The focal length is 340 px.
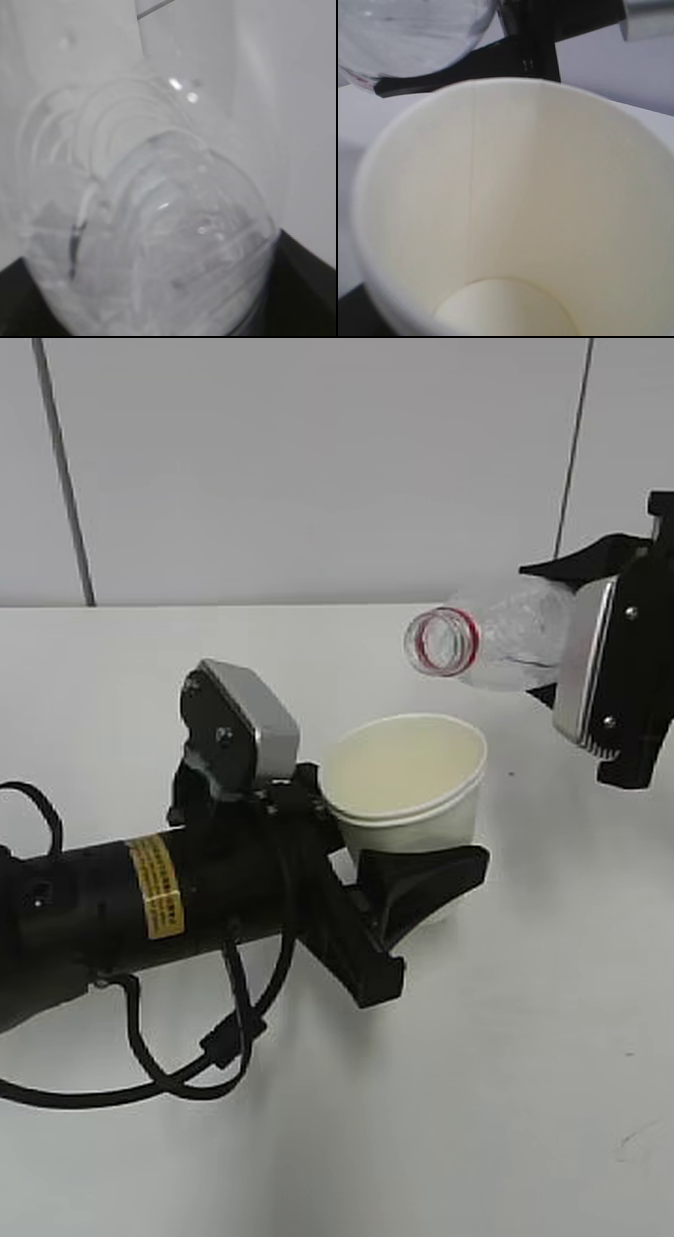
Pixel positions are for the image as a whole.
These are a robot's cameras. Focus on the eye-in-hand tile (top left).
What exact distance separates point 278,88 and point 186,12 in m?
0.175

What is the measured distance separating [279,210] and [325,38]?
0.624 feet

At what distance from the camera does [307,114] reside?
14.41 inches

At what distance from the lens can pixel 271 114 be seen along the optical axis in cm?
38.0

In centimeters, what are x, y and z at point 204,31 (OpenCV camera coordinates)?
(4.6, -17.6, 43.8)

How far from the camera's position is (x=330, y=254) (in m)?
0.339

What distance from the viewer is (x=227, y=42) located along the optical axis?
41.9 cm

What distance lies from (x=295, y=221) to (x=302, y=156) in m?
0.068

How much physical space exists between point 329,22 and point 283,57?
2.22 inches

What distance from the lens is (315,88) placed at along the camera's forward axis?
36.5 cm

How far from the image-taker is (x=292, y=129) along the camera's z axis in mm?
372

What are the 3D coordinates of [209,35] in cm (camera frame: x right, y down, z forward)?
(5.3, -16.9, 43.2)

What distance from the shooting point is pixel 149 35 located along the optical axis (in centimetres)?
47.5

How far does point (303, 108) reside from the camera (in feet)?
1.210

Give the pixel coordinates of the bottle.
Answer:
[144,210]
